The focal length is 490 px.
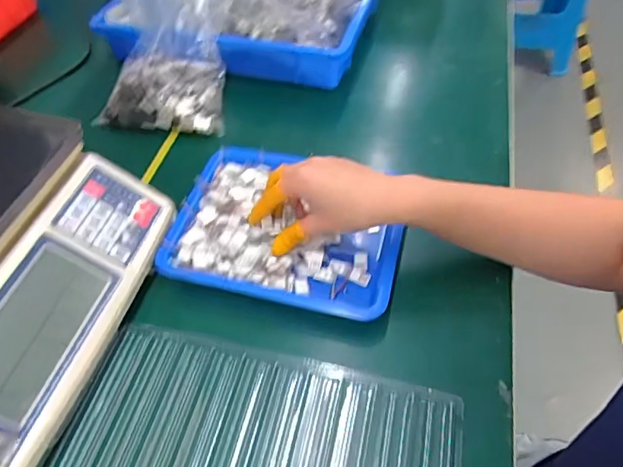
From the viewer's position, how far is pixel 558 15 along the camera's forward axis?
1.782m

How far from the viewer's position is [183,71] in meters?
0.614

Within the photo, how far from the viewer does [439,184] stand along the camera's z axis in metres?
0.413

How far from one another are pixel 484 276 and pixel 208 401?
10.54 inches

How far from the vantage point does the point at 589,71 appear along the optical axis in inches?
70.98

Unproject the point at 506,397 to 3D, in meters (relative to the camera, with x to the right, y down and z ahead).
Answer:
(0.150, 0.127, 0.388)

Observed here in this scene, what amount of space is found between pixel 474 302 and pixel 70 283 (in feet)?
1.170

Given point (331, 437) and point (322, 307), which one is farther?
point (322, 307)

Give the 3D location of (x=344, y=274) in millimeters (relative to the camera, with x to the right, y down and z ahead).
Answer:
(31, 39, 459)

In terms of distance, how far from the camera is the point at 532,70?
1740 mm

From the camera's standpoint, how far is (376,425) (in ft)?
1.240

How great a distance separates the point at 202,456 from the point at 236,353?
0.274 ft

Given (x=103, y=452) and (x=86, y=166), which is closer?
(x=103, y=452)

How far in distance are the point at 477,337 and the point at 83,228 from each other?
1.171 ft

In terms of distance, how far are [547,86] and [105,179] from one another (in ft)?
5.554

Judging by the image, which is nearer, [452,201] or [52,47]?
[452,201]

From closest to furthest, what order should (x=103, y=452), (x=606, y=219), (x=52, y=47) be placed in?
(x=103, y=452) < (x=606, y=219) < (x=52, y=47)

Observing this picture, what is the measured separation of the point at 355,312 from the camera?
41.1cm

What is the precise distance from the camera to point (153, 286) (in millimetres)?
439

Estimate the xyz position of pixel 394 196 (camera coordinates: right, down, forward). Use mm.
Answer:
(67, -30, 403)

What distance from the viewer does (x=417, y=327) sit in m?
0.461

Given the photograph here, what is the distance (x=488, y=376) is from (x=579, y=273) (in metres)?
0.116

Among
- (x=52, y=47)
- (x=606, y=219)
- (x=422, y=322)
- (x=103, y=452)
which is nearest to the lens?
(x=103, y=452)
